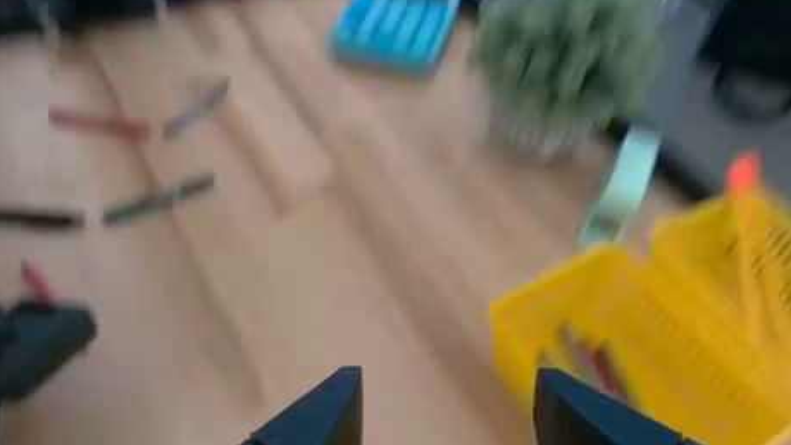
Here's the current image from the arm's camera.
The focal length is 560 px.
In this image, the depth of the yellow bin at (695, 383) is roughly thirty-five centimetres.
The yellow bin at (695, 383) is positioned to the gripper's right.
